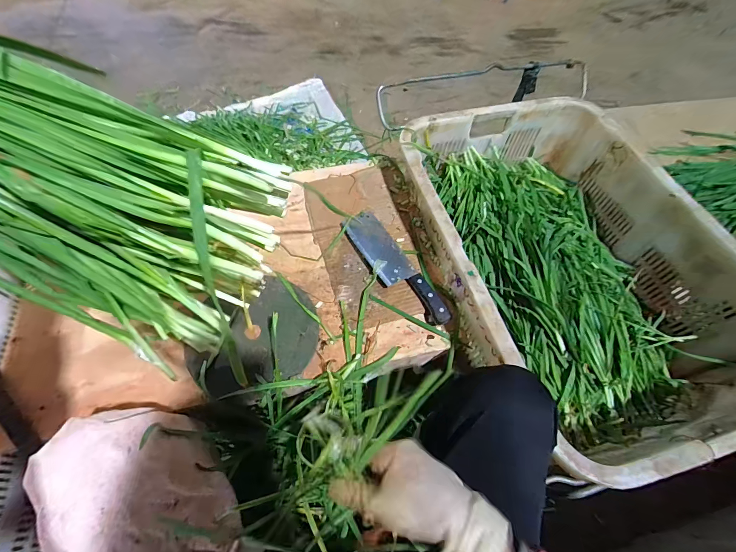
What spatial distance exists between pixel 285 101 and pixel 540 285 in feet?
3.445

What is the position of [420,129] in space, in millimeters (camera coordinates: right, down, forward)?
(106, -294, 681)

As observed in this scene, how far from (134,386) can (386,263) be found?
0.433 meters

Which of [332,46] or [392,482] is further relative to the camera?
[332,46]

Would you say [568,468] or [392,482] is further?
[568,468]

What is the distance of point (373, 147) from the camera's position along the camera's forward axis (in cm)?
110.7

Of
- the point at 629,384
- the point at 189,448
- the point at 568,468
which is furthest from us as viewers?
the point at 629,384

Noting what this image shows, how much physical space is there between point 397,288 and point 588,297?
0.357 m

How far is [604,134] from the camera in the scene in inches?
27.71

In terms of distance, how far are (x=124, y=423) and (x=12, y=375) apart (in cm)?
28.7

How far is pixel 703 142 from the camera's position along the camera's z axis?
74.8 cm

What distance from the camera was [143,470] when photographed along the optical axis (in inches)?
14.32

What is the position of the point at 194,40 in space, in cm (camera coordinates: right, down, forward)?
(-69.3, -93.9, 134.8)

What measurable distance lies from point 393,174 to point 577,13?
5.022 ft

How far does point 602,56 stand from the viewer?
1.380m

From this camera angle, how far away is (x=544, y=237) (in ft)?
2.037

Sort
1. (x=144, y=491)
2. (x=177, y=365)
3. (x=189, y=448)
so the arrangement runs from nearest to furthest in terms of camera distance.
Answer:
(x=144, y=491)
(x=189, y=448)
(x=177, y=365)

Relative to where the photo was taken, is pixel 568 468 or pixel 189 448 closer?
pixel 568 468

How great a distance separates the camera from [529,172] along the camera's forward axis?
78.6cm

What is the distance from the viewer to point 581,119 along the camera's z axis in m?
0.742

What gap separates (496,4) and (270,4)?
1046 millimetres

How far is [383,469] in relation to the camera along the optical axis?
305 millimetres

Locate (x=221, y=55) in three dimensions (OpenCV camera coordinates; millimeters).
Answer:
(-567, -851, 1307)
